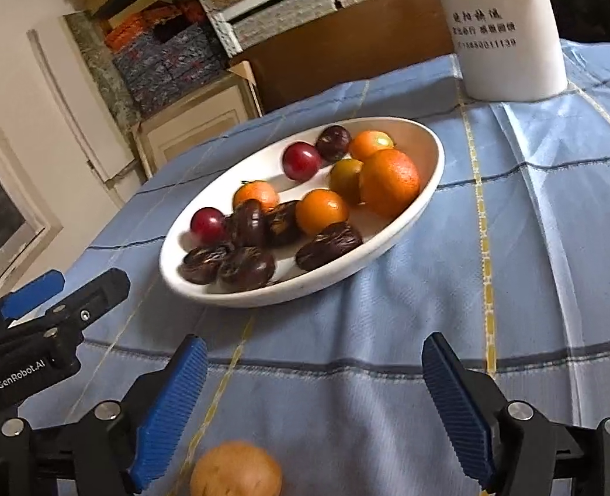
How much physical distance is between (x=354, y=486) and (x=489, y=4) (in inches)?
16.70

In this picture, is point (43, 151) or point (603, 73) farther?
point (43, 151)

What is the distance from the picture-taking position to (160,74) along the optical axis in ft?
4.578

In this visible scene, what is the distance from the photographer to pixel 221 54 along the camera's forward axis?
128.1 cm

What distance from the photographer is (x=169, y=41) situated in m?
1.288

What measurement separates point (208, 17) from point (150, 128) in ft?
1.827

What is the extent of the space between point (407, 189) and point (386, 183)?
14 millimetres

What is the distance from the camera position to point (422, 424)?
0.142m

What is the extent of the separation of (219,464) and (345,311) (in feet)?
0.387

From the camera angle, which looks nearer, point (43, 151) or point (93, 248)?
point (93, 248)

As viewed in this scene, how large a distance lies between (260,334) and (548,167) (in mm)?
252

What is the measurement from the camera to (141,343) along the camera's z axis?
0.283 meters

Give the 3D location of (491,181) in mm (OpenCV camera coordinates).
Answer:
(145, -52, 252)

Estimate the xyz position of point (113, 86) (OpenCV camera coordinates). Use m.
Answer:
(-0.910, -0.753, 1.402)

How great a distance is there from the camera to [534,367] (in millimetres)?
135

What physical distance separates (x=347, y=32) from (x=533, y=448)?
4.111ft

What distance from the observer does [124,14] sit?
125.7 centimetres

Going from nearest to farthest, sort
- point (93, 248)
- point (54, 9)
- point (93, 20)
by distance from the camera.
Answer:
point (93, 248)
point (54, 9)
point (93, 20)

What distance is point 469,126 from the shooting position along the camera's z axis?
33.3 cm

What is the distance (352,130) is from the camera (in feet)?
1.218

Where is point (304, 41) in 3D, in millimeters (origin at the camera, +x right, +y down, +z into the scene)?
(-8, -714, 1106)

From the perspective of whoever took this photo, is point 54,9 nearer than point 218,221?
No

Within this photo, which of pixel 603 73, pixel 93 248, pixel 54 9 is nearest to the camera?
pixel 603 73
